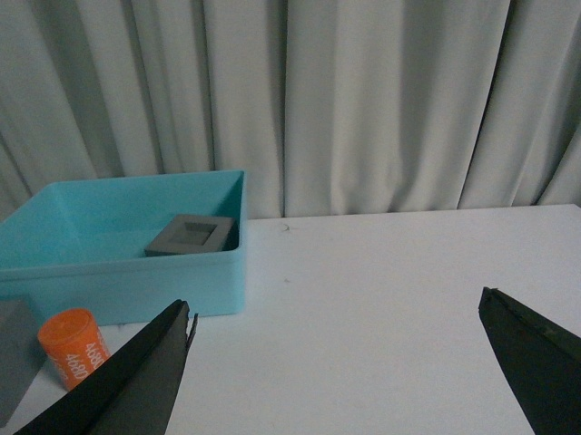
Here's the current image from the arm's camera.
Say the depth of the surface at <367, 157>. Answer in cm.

60.9

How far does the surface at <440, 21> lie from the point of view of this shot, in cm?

49.0

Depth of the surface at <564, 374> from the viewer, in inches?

2.9

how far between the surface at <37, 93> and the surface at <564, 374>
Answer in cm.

64.8

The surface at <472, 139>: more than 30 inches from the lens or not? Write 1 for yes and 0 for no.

0

